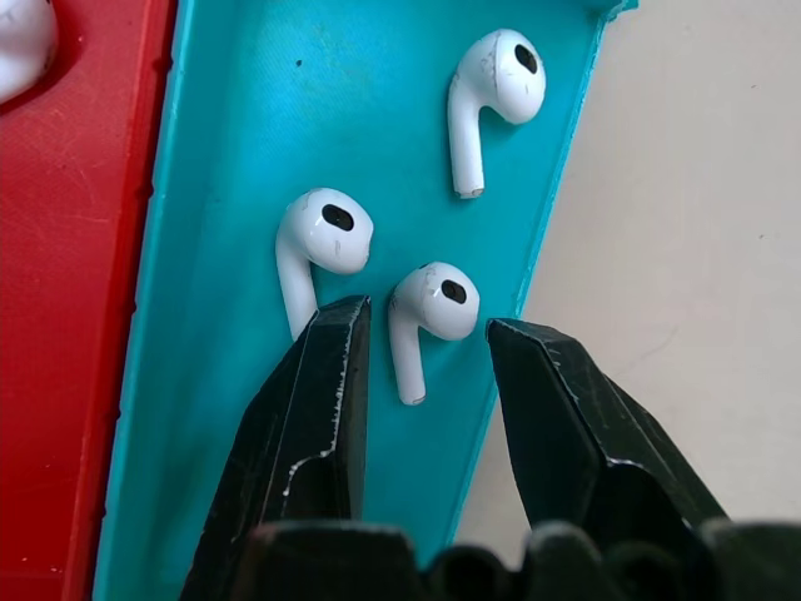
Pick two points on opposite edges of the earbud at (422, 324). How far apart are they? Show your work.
Actual size ≈ 2.4 cm
Endpoints: (393, 365), (461, 272)
Size in the image = √((461 - 393)² + (365 - 272)²) = 115 px
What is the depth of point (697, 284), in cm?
11.9
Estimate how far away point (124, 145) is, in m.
0.083
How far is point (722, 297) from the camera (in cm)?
12.1
